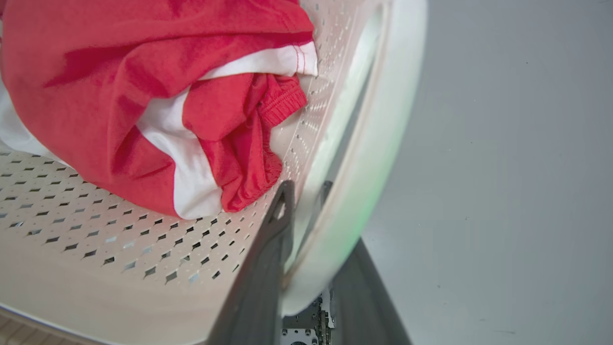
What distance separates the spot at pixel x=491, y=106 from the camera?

400 mm, roughly.

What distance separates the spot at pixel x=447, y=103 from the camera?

397 mm, roughly.

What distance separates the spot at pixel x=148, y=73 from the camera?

164 mm, roughly.

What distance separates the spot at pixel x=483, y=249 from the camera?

356 mm, roughly.

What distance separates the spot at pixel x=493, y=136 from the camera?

401 mm, roughly.

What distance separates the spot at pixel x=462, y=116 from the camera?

396 mm, roughly.

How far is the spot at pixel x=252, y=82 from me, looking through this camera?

About 198 mm.

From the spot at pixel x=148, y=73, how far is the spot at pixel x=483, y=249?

450 mm

